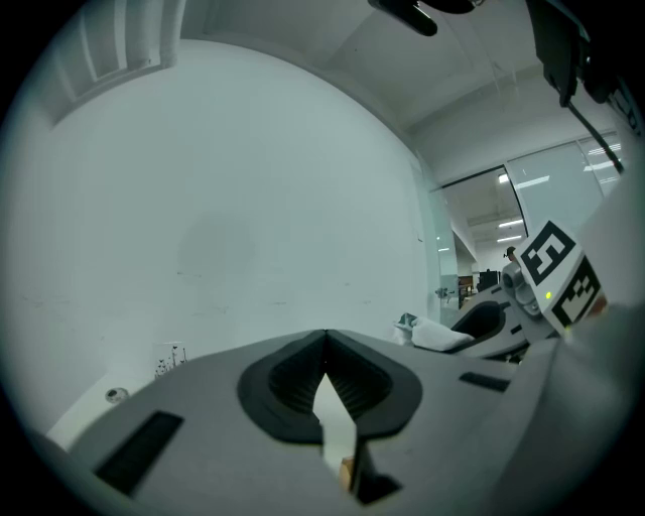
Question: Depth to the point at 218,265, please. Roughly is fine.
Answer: Approximately 34 cm.

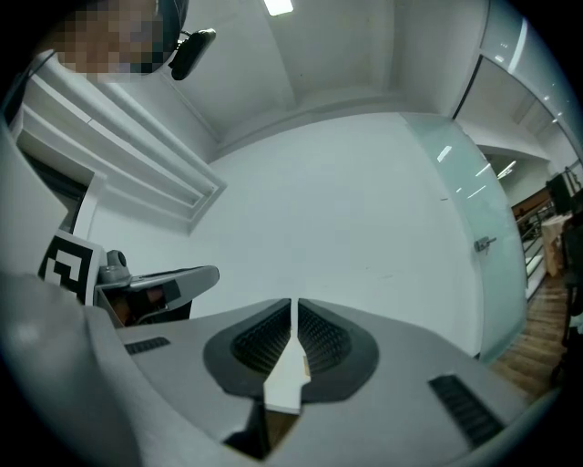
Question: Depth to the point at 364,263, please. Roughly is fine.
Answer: Approximately 72 cm.

